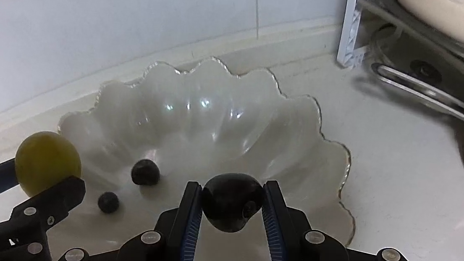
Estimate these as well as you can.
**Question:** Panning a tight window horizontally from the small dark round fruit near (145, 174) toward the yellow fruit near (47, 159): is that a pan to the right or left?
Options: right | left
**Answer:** left

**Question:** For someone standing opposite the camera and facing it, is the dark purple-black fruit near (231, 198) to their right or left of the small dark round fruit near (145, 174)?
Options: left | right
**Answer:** left

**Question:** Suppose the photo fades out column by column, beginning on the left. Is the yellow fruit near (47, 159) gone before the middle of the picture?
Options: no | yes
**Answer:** yes

